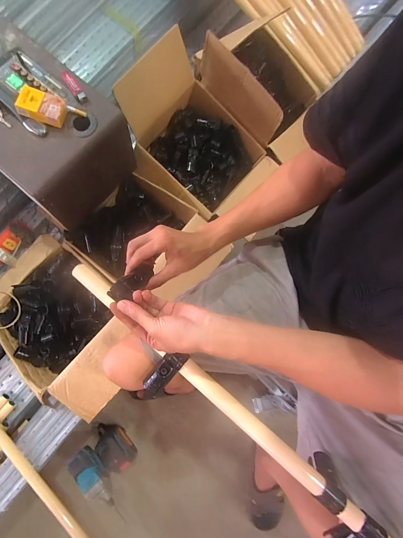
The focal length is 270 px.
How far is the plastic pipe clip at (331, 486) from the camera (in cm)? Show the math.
Edge pixels: (313, 453), (338, 514)
True size: about 9.7 cm
Apparent size = sqrt((338 - 313)^2 + (514 - 453)^2) = 66 px
Distance = focal length * true size / apparent size = 270 * 9.7 / 66 = 39.7 cm
